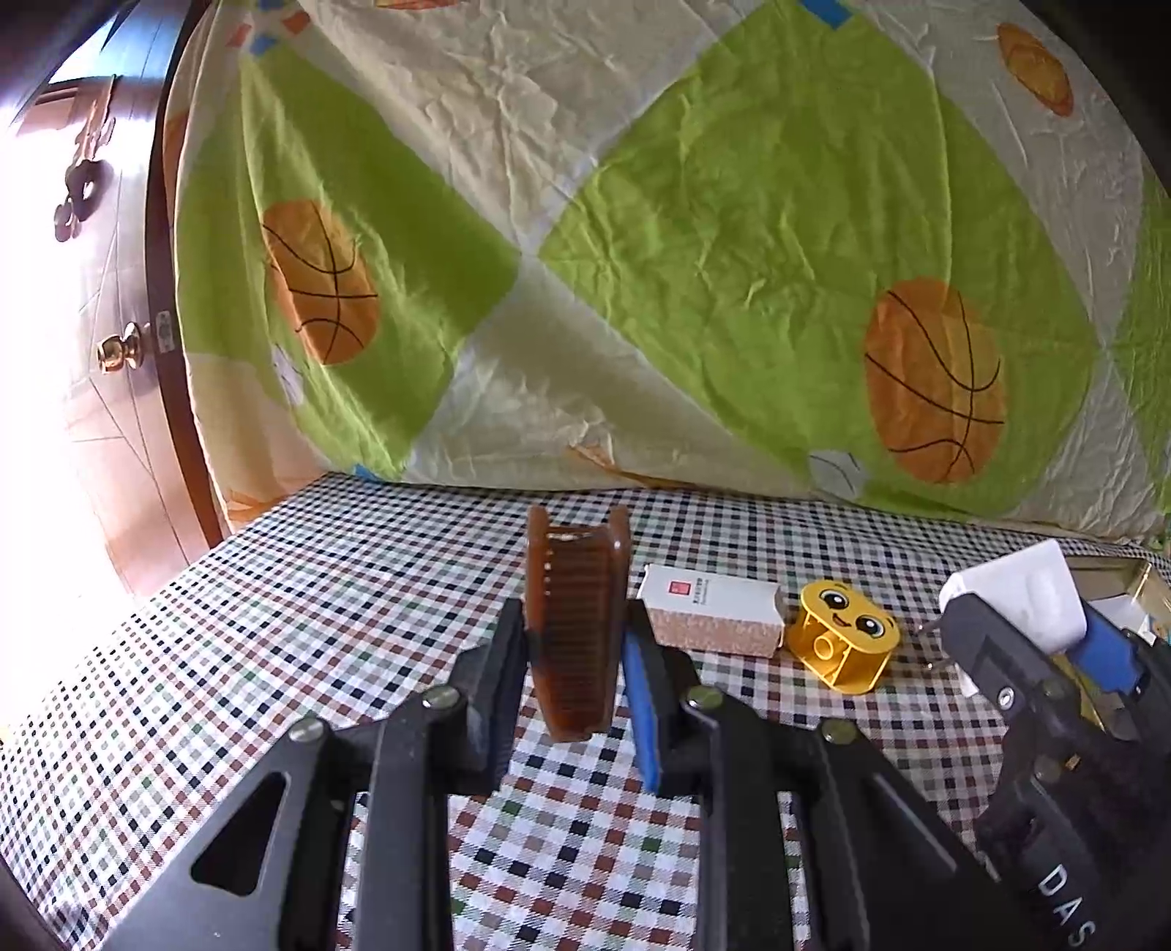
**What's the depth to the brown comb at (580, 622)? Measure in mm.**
around 104 mm

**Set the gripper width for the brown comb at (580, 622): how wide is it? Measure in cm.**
around 2.4 cm

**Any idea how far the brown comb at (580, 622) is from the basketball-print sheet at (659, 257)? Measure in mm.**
around 259 mm

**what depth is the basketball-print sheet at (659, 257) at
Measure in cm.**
around 26.6 cm

